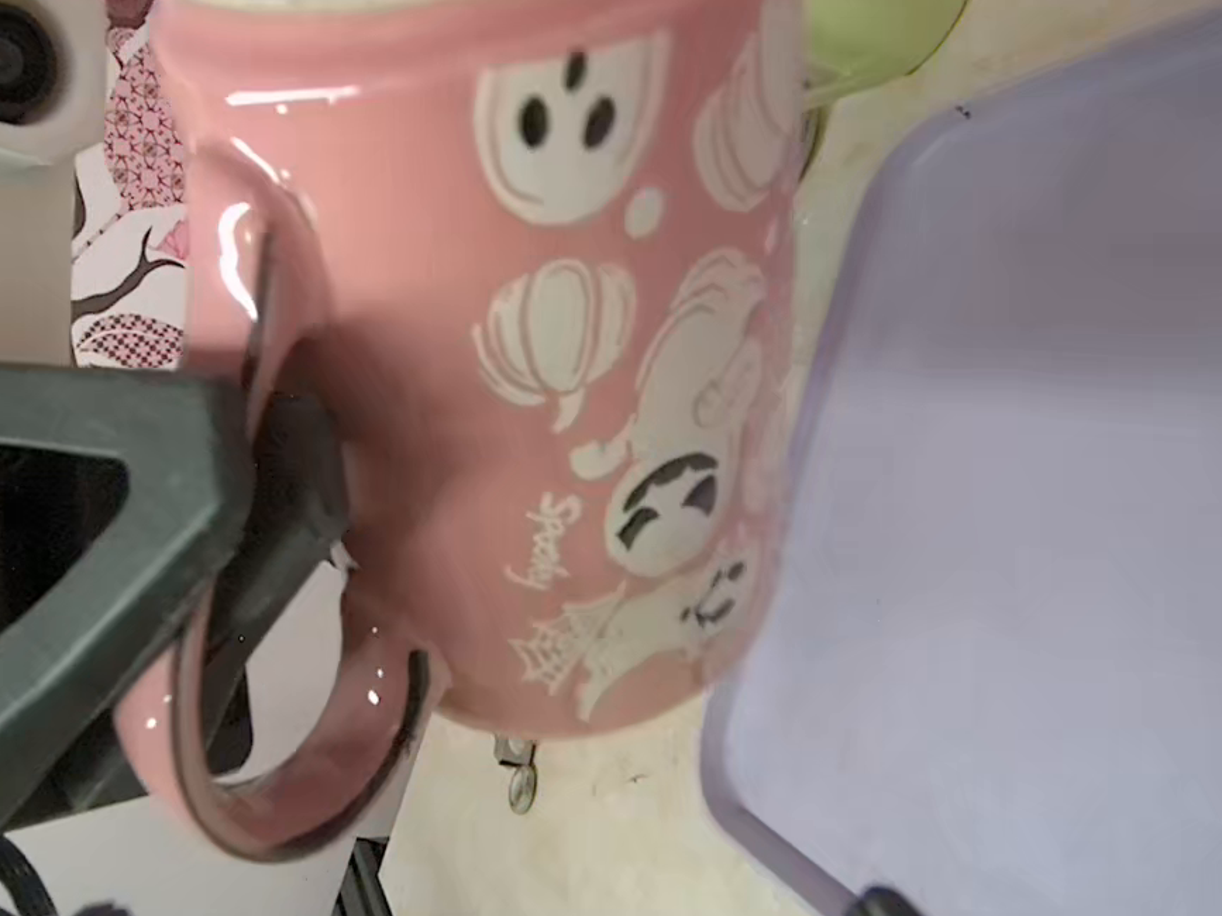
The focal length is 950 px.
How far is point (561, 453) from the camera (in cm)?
11.4
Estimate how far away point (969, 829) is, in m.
0.27
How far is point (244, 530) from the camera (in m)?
0.11
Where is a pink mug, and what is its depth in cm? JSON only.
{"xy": [479, 33], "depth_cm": 8.8}
